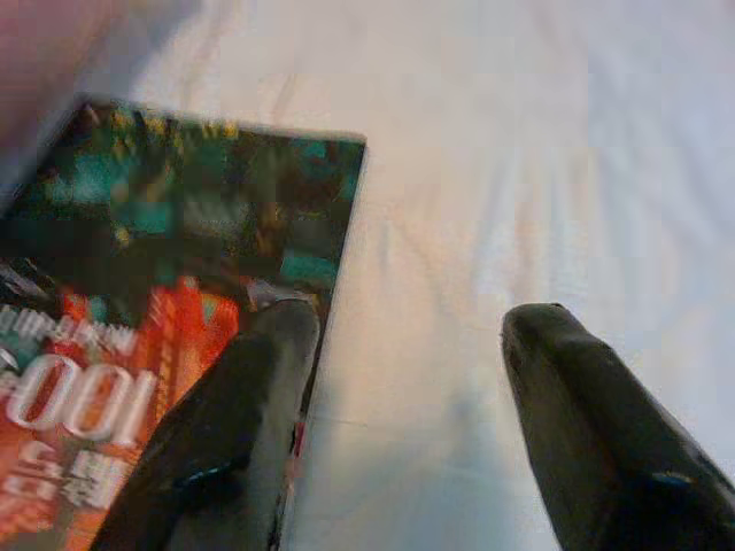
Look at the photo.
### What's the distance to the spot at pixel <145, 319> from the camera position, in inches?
6.9 in

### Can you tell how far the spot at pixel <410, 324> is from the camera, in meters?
0.188 m

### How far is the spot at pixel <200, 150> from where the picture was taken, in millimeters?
220 mm

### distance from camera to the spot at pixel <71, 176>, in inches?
8.1 in

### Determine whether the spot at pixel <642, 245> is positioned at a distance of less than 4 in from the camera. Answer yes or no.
no

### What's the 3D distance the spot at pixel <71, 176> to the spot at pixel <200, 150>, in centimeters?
5.6 cm

